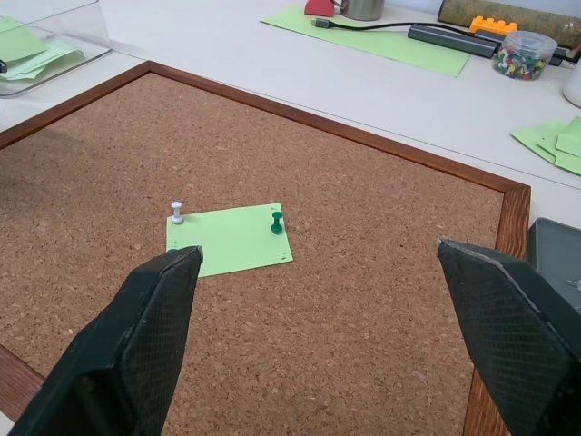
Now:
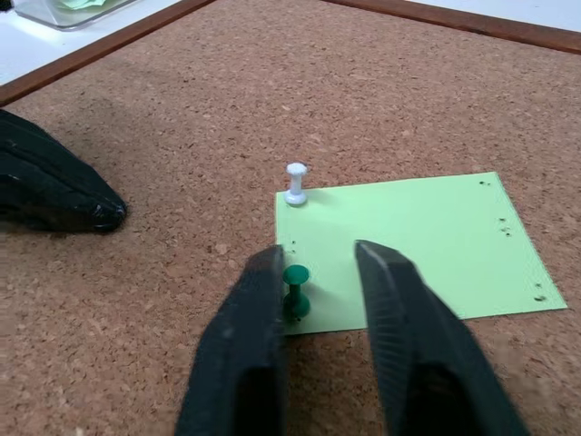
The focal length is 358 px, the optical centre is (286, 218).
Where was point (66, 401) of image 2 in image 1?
[60, 320]
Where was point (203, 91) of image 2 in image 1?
[121, 155]
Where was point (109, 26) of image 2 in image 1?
[41, 97]
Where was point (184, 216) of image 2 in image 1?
[115, 231]
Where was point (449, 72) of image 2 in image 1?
[270, 145]
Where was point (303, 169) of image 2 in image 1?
[180, 204]
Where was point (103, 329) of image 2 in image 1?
[74, 289]
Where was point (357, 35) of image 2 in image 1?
[221, 119]
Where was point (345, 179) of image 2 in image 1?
[204, 208]
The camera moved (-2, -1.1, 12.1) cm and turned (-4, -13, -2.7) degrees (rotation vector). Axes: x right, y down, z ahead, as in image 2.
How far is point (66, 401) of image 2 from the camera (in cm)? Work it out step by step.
In image 1: (60, 320)
Lens distortion: small
Without the rotation = (60, 320) rotated by (4, 13, 2.7) degrees = (160, 277)
Disparity in y = 277 - 401 = -124 px
Pixels from centre = 277 - 218 = 59 px
Depth = (focal length · move down - pixels from centre · move ahead) / disparity = (358 · (-1.1) - 59 · 12.1) / (-124) = (-393.8 - 713.9) / (-124) = -1107.7 / (-124) = 8.9 cm
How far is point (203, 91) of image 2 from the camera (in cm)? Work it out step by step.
In image 1: (121, 155)
Lens distortion: small
Without the rotation = (121, 155) rotated by (4, 13, 2.7) degrees = (213, 129)
Disparity in y = 129 - 91 = 38 px
Pixels from centre = 129 - 218 = -89 px
Depth = (focal length · move down - pixels from centre · move ahead) / disparity = (358 · (-1.1) - (-89) · 12.1) / 38 = (-393.8 - (-1076.9)) / 38 = 683.1 / 38 = 18.0 cm
